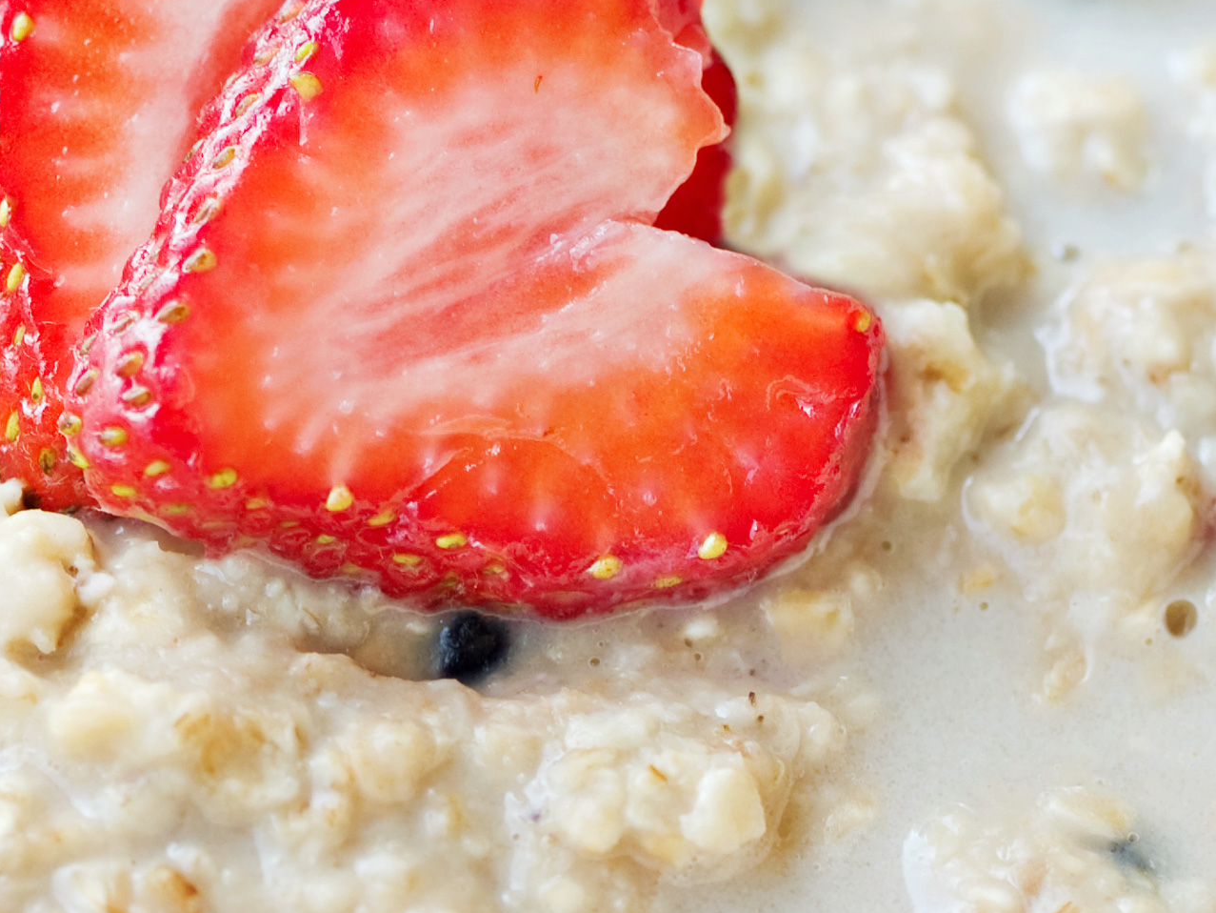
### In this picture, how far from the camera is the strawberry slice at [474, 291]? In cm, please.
14.8

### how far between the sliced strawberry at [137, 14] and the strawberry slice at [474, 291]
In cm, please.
1.7

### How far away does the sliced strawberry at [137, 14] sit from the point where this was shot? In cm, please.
15.0

